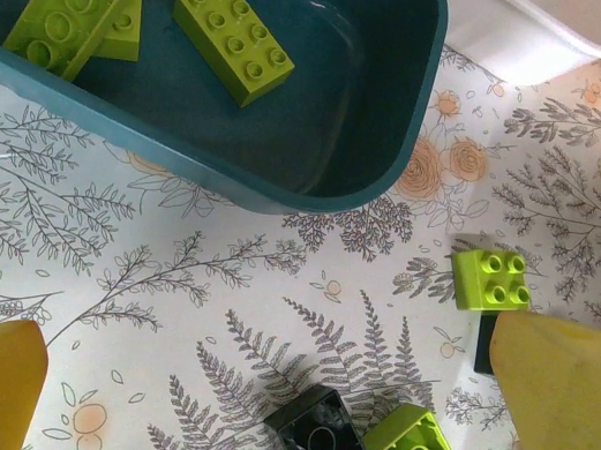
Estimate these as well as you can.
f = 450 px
If the lime-green lego at (212,12) tows the lime brick at (76,4) behind it, which way is the pair heading in the image, right or left?

right

From the viewpoint of someone standing in front of the camera but facing away from the lens, on which side, left or right, does the lime brick at (76,4) sit relative to the lime-green lego at (212,12)?

left

